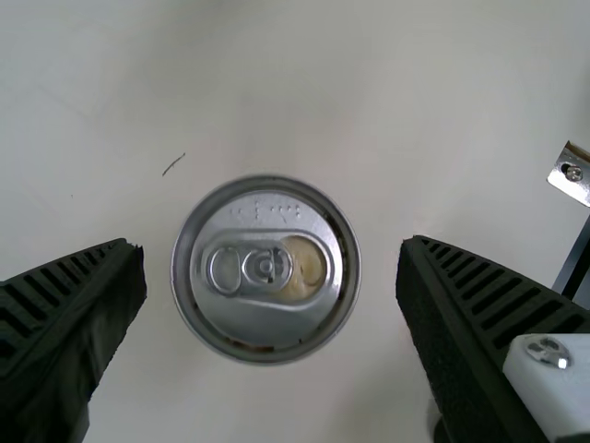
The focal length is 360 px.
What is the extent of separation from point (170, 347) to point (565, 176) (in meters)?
0.315

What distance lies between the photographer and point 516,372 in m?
0.064

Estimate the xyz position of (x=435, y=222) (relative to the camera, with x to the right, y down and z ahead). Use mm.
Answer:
(102, 5, 261)

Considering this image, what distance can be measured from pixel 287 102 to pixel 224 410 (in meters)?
0.220

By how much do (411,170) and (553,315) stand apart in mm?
201

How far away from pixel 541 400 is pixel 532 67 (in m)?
0.309

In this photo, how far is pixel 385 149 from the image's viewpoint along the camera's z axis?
268 millimetres

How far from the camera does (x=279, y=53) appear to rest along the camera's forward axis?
277mm

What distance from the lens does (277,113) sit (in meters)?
0.269

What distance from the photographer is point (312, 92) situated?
0.896 feet

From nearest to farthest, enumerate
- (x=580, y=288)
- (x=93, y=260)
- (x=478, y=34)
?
(x=93, y=260), (x=580, y=288), (x=478, y=34)

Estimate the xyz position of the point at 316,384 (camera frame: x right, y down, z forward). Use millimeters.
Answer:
(14, 113, 240)

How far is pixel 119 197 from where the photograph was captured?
0.254 metres

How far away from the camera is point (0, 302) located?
0.264 feet

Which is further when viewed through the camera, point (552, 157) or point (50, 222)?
point (552, 157)

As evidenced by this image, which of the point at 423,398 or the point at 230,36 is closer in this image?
the point at 423,398

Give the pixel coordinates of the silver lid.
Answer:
(267, 318)

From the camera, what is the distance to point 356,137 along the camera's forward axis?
0.269 metres
